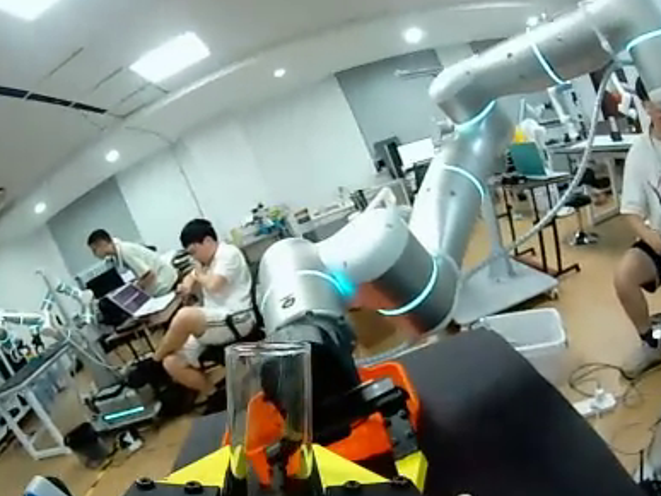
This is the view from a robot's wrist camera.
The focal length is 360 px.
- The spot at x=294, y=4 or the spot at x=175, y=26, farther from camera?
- The spot at x=294, y=4.
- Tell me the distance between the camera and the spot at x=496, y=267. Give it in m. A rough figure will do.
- 2.4 metres.
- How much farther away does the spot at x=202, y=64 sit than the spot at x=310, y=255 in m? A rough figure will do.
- 2.7 metres.
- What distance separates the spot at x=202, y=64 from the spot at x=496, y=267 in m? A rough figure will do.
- 3.2 metres.
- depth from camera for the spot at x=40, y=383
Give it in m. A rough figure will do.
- 3.3 metres.
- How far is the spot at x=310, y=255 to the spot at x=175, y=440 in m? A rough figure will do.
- 2.1 metres.
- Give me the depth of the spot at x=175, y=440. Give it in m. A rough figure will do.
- 1.9 metres.
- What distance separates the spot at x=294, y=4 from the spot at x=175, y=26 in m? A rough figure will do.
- 1.1 metres.
